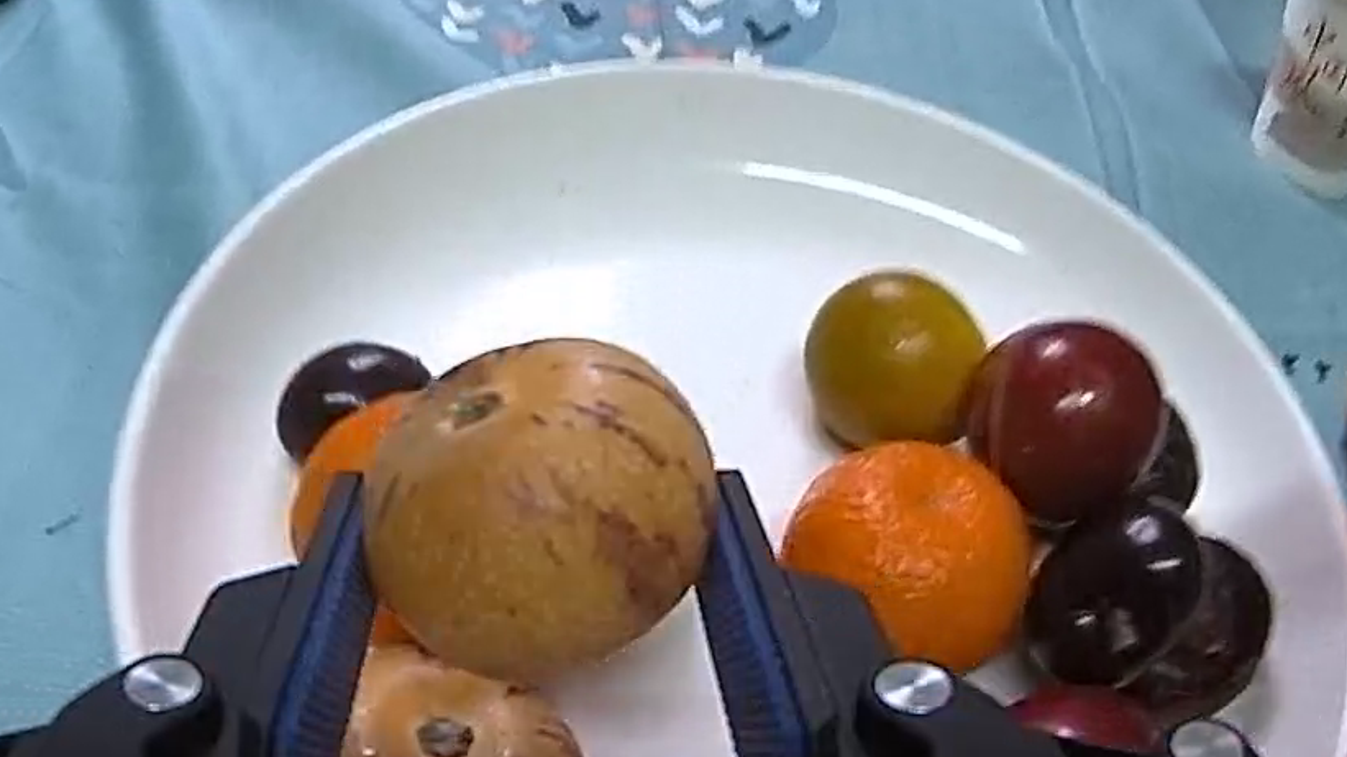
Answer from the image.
With x counting up from the image's left edge, would assigning the brown streaked fruit at (537, 504)'s x to the paper cup by mistake give an x that is too small or too large? too small
If the photo were cut along a vertical line running between the paper cup and the brown streaked fruit at (537, 504), which piece would hold the paper cup, the right or left one? right
If the brown streaked fruit at (537, 504) were picked up and set down right beside the paper cup, would it have moved mostly toward the camera or away from the camera? away from the camera
